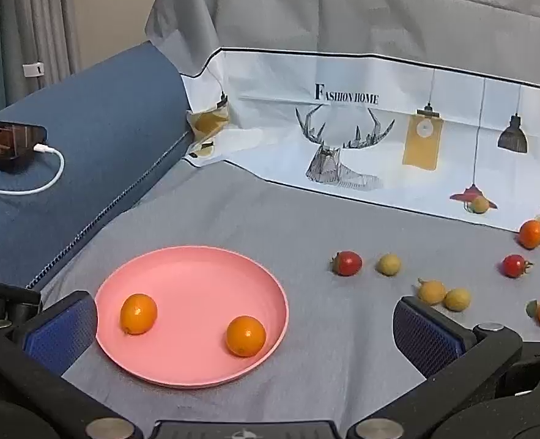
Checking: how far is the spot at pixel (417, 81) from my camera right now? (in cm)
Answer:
74.3 cm
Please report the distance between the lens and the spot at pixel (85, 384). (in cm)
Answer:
38.8 cm
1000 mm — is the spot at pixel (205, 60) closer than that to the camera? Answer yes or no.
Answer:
Yes
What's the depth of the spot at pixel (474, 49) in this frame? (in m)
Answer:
0.702 m
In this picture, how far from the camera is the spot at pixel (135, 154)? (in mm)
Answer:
631 mm
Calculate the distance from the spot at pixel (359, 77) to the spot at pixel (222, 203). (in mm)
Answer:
337 mm
